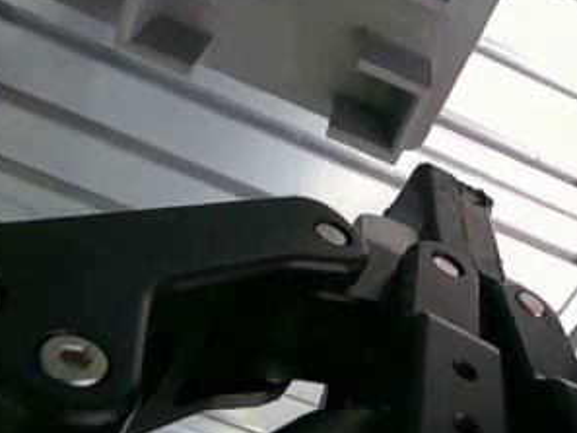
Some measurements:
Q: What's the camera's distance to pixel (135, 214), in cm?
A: 9.8cm.
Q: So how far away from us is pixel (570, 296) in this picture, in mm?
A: 405mm.
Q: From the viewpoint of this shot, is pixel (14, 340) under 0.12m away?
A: Yes.
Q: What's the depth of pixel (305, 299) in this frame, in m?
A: 0.106m.
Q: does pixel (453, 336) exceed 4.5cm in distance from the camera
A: Yes.
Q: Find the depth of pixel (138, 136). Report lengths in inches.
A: 15.5in.
